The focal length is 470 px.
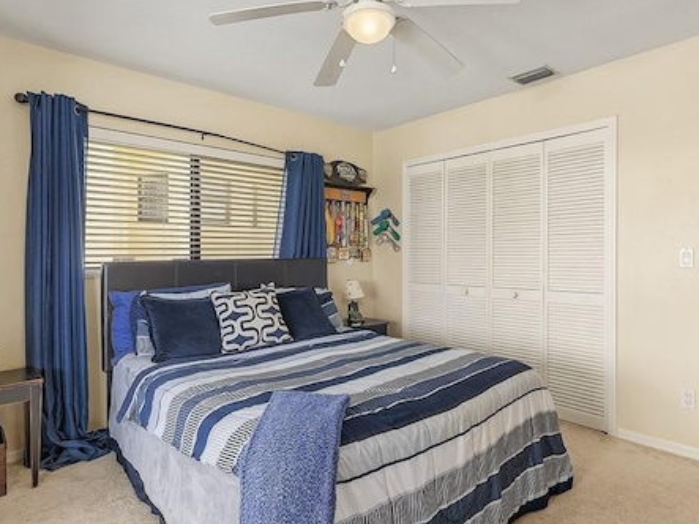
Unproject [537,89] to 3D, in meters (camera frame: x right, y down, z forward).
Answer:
(1.42, -1.30, 3.45)

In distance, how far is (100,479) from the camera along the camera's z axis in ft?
9.13

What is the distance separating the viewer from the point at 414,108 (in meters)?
4.08

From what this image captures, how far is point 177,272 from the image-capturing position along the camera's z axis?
354cm

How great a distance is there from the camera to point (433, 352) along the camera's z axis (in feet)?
8.63

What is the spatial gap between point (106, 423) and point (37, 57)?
2370mm

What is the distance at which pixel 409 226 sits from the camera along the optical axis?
179 inches

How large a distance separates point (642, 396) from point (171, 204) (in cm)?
356

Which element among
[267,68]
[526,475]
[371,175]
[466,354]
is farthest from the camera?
[371,175]

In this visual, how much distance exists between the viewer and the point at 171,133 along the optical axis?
11.9 ft

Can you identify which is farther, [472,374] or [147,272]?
[147,272]

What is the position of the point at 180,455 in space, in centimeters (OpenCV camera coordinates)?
(-68, 79, 201)

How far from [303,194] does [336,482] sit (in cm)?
299

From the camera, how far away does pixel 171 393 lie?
7.23 feet

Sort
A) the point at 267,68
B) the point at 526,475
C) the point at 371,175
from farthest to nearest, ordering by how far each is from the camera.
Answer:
the point at 371,175, the point at 267,68, the point at 526,475

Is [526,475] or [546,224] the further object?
[546,224]

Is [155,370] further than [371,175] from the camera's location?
No

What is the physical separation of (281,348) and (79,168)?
170 cm

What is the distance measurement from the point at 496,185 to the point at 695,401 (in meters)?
2.04

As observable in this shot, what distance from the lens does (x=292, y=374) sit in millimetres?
2332

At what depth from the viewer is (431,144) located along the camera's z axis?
4316 mm

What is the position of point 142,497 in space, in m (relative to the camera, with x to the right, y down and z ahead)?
(-1.03, 1.19, 2.50)

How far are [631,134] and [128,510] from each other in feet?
11.8
